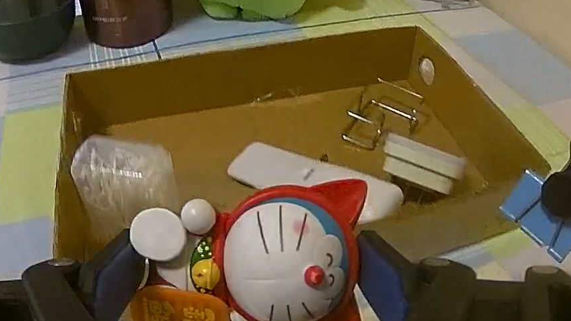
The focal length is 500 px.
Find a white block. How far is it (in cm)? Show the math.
Location: (423, 160)
Edge pixels: (414, 183), (428, 145)
Size in pixels = √((428 - 414)² + (183 - 145)²) = 40 px
Real size ≈ 2.9 cm
Depth = focal length × real size / size in pixels = 500 × 2.9 / 40 = 36.2 cm
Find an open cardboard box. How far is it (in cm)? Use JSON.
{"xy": [491, 114], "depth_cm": 36.8}
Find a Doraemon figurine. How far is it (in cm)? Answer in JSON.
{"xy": [284, 261], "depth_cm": 12.7}
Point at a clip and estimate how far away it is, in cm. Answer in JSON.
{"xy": [541, 221], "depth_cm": 19.2}
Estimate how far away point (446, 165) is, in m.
0.328
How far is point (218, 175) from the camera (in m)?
0.396
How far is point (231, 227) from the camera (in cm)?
13.7
